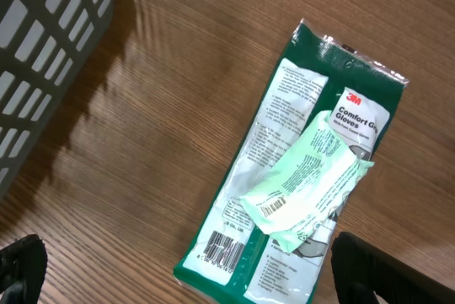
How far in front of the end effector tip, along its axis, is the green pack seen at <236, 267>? The green pack seen at <236, 267>: 12.2 centimetres.
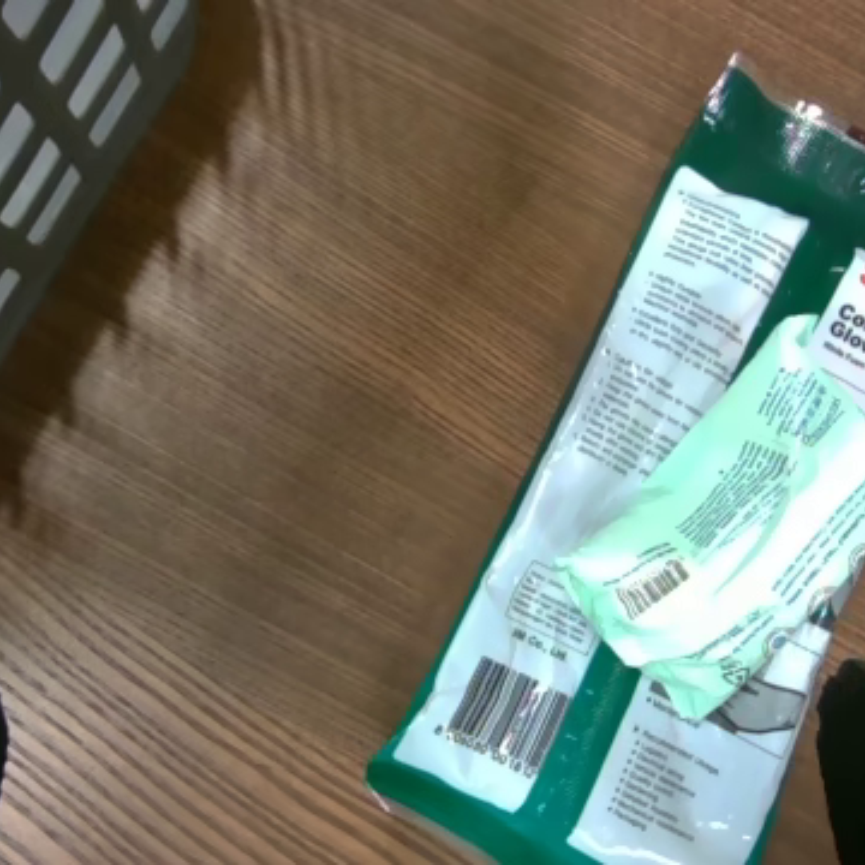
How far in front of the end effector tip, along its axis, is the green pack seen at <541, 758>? The green pack seen at <541, 758>: 12.3 centimetres.
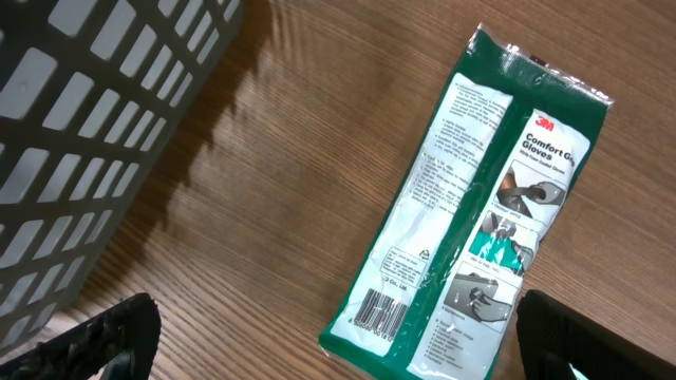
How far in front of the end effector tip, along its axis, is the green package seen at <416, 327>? The green package seen at <416, 327>: 12.4 centimetres.
